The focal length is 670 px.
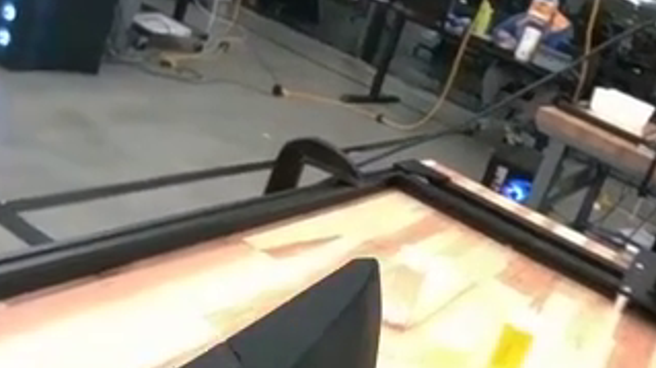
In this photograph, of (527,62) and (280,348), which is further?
(527,62)

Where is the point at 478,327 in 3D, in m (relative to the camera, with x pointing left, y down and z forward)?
(-0.128, 0.124, 0.561)

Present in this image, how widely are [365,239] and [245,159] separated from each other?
86.14 inches

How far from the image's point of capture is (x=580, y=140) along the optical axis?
185.9 cm

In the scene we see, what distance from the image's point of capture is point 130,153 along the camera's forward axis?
8.300 ft

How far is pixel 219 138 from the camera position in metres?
2.926

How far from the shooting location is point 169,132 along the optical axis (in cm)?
283.2

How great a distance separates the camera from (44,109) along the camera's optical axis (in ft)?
8.711

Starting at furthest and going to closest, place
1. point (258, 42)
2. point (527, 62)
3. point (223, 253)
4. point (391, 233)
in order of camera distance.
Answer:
point (258, 42) > point (527, 62) > point (391, 233) > point (223, 253)

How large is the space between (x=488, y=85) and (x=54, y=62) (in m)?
2.066

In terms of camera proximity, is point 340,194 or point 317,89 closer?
point 340,194

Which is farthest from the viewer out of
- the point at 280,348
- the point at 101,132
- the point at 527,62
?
the point at 527,62

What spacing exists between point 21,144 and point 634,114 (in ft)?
6.647

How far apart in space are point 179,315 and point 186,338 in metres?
0.023

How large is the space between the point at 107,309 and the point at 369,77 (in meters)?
4.003

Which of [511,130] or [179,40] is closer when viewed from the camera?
[511,130]

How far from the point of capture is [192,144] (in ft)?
9.151

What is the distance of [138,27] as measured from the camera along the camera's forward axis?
3588 mm

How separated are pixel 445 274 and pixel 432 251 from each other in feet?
0.145

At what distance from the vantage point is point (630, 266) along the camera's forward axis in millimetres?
750

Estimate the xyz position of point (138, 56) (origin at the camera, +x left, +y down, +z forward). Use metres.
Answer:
(0.949, -0.659, 3.666)

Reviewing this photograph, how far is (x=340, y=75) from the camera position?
4.319 meters

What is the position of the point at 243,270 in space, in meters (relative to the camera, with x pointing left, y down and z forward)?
(0.062, 0.067, 0.540)
